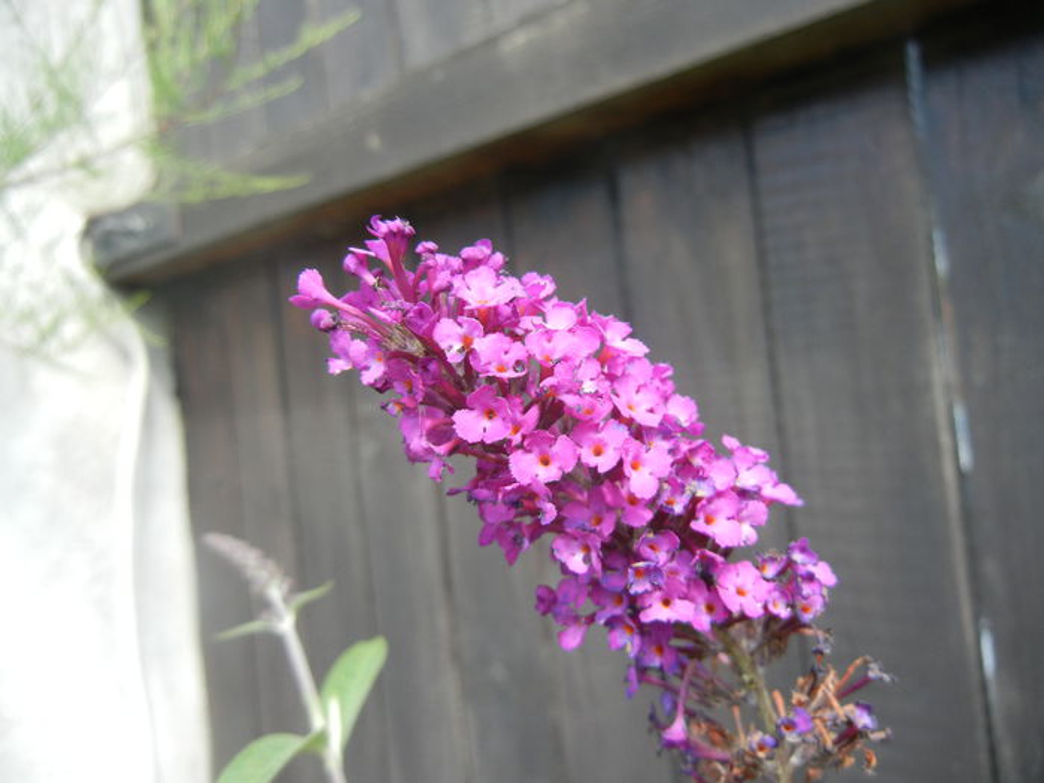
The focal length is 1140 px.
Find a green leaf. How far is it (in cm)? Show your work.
Location: (354, 680)
Opposite edges: (340, 744), (373, 637)
Span in the image = sqrt((373 - 340)**2 + (744 - 637)**2) = 112 px
Physical span ~ 2.4 cm
Depth = focal length * physical span / span in the image = 1140 * 2.4 / 112 = 24.4 cm
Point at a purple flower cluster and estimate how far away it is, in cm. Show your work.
Location: (573, 455)
Opposite edges: (354, 249), (801, 719)
Span in the image = sqrt((801 - 354)**2 + (719 - 249)**2) = 649 px
Physical span ~ 9.8 cm
Depth = focal length * physical span / span in the image = 1140 * 9.8 / 649 = 17.2 cm
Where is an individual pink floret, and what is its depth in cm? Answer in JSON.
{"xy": [543, 458], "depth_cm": 16.5}
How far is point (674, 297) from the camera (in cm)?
27.5
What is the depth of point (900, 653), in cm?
24.5
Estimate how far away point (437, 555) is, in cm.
32.6
